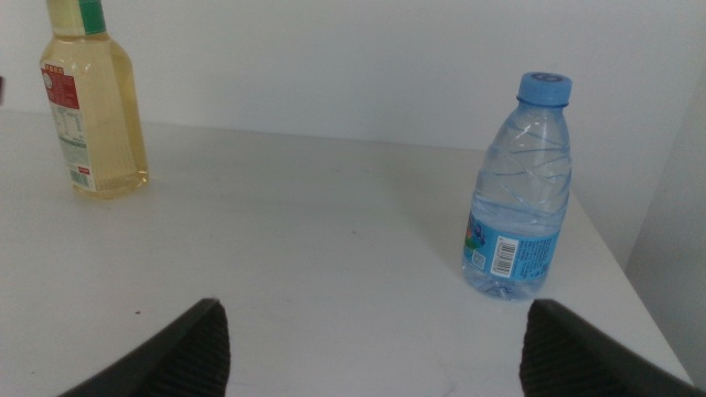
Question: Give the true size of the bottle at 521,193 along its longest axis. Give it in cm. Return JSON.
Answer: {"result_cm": 16.7}

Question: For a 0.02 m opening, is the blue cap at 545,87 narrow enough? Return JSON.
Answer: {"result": false}

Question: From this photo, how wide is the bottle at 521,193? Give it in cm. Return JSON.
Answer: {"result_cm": 6.2}

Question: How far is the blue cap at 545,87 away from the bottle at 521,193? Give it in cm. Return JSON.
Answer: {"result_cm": 7.3}

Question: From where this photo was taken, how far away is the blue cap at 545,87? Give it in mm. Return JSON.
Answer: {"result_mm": 315}

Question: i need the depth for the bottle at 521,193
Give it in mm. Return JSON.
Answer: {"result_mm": 346}

